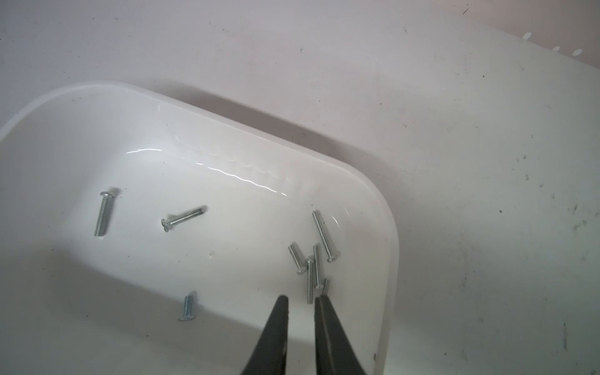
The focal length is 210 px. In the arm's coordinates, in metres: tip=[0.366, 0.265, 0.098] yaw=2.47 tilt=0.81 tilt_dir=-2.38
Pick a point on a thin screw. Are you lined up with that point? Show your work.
Thin screw: at (332, 257)
Where the gripper would land if lowered vertically: (286, 286)
Gap right in the image ≈ 0.040 m
Gap up in the image ≈ 0.023 m
Image right, in the arm's axes = (cos(yaw), sin(yaw)) = (cos(2.47), sin(2.47)) = (-0.783, 0.622)
Image up, in the arm's axes = (-sin(yaw), cos(yaw)) = (-0.622, -0.783)
Move = gap right * image right + gap up * image up = 0.040 * (-0.783, 0.622) + 0.023 * (-0.622, -0.783) = (-0.046, 0.007) m
Goal = tip + move = (0.366, 0.265) + (-0.046, 0.007) = (0.320, 0.272) m
Length of the move = sqrt((-0.046)^2 + 0.007^2) = 0.047 m
Lined up (within 0.02 m)? 0.047 >= 0.02, so no
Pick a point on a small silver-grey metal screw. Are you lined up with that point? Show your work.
Small silver-grey metal screw: at (107, 196)
Where the gripper would land if lowered vertically: (286, 286)
Gap right in the image ≈ -0.153 m
Gap up in the image ≈ 0.065 m
Image right, in the arm's axes = (cos(yaw), sin(yaw)) = (cos(2.47), sin(2.47)) = (-0.783, 0.622)
Image up, in the arm's axes = (-sin(yaw), cos(yaw)) = (-0.622, -0.783)
Move = gap right * image right + gap up * image up = -0.153 * (-0.783, 0.622) + 0.065 * (-0.622, -0.783) = (0.079, -0.146) m
Goal = tip + move = (0.366, 0.265) + (0.079, -0.146) = (0.445, 0.119) m
Length of the move = sqrt(0.079^2 + (-0.146)^2) = 0.166 m
Lined up (within 0.02 m)? 0.166 >= 0.02, so no
